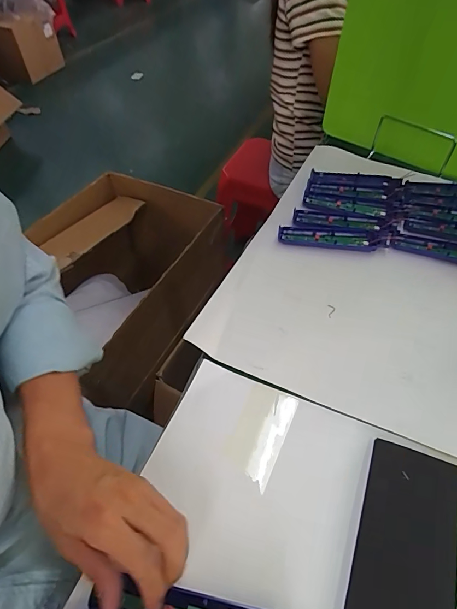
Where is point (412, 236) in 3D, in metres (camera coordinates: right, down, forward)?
(0.308, -0.112, 0.606)

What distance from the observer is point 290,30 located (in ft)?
2.848

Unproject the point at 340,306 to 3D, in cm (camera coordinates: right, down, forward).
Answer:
(15.8, 0.4, 50.9)

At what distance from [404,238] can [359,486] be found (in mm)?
409

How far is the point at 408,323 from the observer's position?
489mm

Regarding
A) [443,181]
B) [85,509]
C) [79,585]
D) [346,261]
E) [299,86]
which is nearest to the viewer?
[85,509]

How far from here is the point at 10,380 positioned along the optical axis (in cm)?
36.8

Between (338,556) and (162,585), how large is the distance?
0.591 feet

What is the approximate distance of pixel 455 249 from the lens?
0.595 m

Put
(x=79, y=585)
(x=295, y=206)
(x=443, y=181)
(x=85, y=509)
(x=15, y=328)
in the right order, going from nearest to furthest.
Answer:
(x=85, y=509)
(x=79, y=585)
(x=15, y=328)
(x=295, y=206)
(x=443, y=181)

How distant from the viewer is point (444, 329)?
1.590ft

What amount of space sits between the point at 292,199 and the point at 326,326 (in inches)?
10.31

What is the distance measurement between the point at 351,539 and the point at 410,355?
235 mm

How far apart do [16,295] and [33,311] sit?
0.106 feet

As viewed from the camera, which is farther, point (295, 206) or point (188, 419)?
point (295, 206)

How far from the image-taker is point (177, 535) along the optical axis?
0.893 ft

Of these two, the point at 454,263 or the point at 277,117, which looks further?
the point at 277,117

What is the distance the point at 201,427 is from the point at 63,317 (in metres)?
0.188

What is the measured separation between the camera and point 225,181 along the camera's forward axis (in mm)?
1287

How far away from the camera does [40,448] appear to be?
319mm

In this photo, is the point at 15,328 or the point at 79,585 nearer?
the point at 79,585

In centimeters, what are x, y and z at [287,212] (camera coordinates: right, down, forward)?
(10.1, -14.9, 62.7)

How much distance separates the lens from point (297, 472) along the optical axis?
0.391 meters
